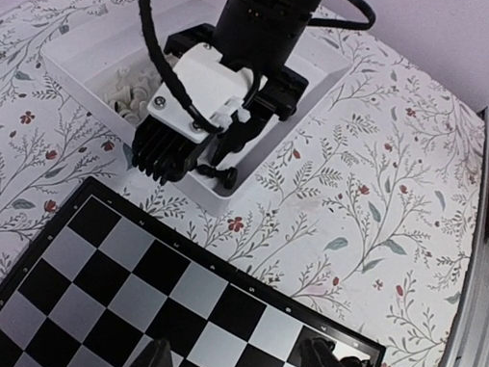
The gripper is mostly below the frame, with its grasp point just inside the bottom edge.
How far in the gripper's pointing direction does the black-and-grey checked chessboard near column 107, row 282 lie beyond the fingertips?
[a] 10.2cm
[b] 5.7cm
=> a
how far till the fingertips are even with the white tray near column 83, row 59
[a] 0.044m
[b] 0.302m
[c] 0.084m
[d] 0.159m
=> b
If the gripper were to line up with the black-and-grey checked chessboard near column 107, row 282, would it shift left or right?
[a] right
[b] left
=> b
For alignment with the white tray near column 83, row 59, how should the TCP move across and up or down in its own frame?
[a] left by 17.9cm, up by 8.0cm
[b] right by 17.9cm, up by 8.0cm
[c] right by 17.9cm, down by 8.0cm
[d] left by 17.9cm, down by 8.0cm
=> a
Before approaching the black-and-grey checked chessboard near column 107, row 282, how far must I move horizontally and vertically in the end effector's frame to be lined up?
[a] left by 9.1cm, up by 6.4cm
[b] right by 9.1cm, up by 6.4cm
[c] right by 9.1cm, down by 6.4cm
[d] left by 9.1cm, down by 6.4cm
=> d
